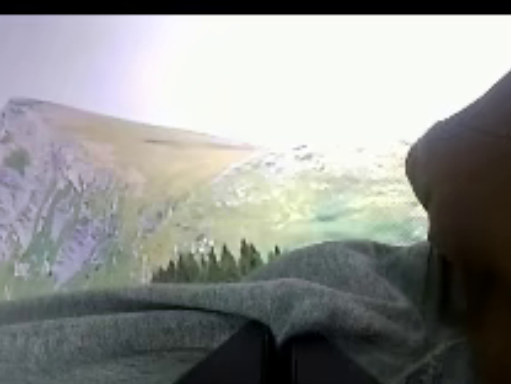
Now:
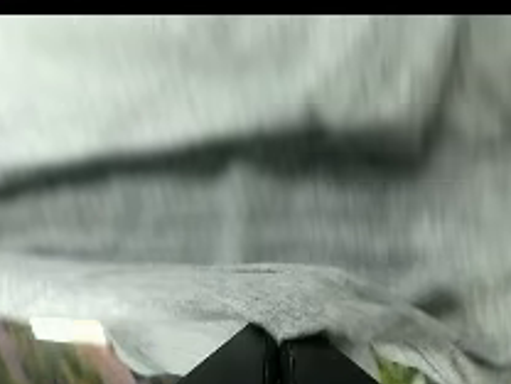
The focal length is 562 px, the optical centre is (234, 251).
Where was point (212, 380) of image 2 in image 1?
on the gripper
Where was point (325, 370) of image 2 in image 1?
on the gripper
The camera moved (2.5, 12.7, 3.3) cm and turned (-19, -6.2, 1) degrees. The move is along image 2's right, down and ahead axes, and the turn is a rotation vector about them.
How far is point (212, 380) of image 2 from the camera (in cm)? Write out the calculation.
In image 1: it moves with the camera, so can't triangulate
Depth ≈ 12.1 cm
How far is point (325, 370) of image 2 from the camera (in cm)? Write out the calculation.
In image 1: it moves with the camera, so can't triangulate
Depth ≈ 12.8 cm
